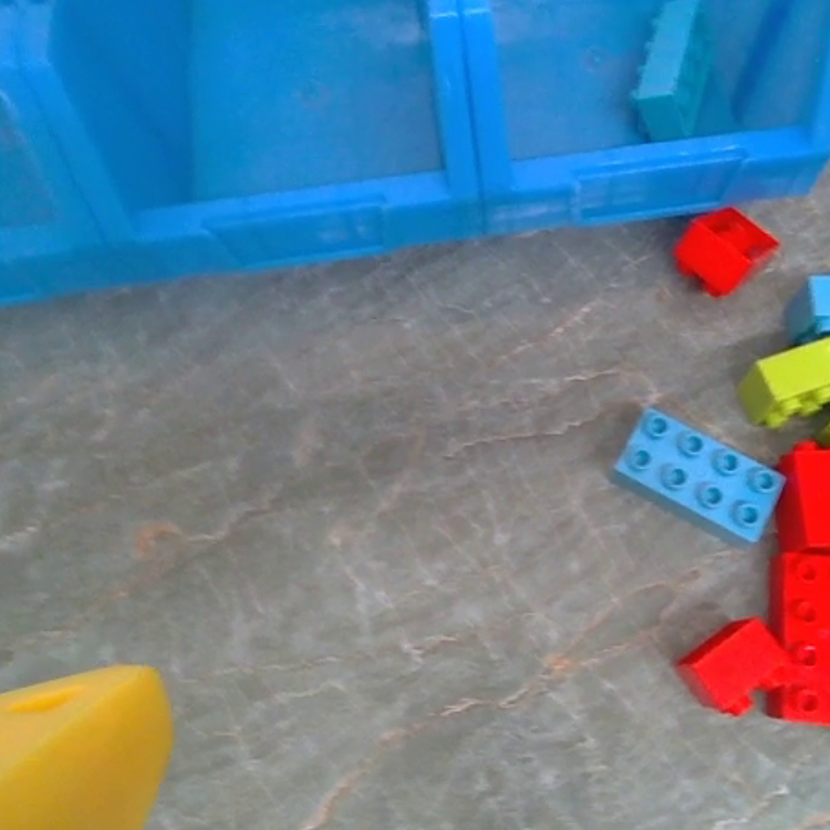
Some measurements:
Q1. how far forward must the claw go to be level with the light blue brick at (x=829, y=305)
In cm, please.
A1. Around 23.2 cm forward.

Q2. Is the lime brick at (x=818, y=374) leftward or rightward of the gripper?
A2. right

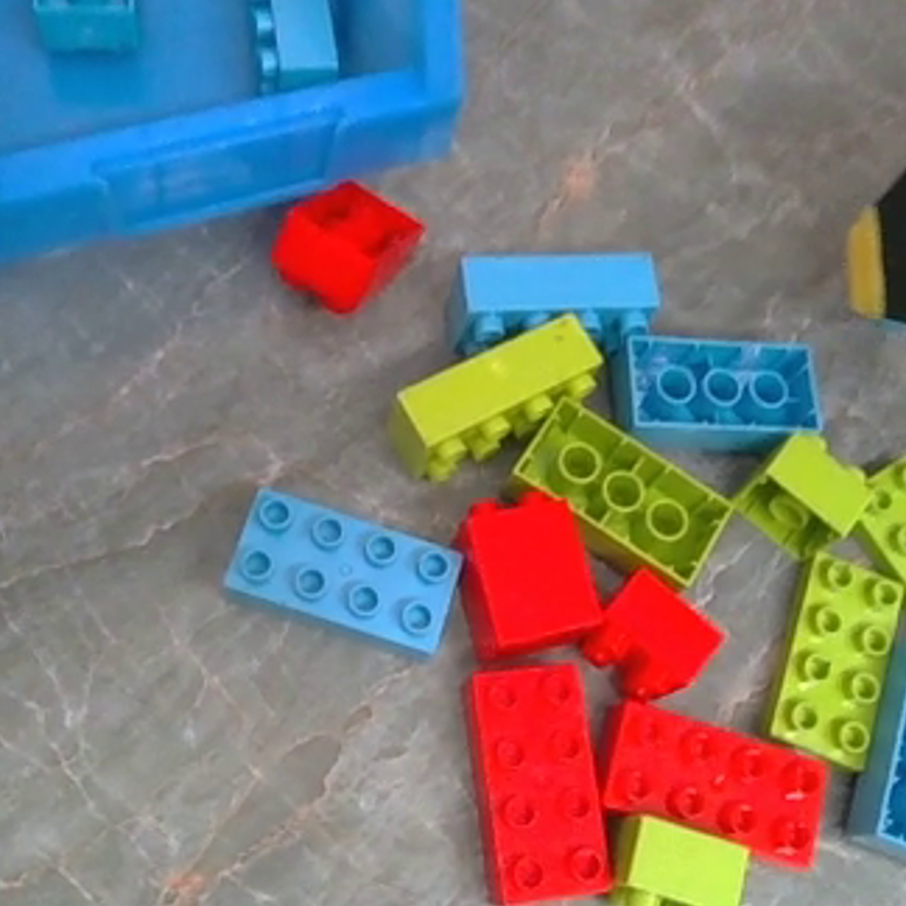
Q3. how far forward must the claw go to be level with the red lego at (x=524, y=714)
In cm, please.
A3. Around 18.4 cm forward.

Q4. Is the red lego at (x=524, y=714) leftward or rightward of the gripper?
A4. right

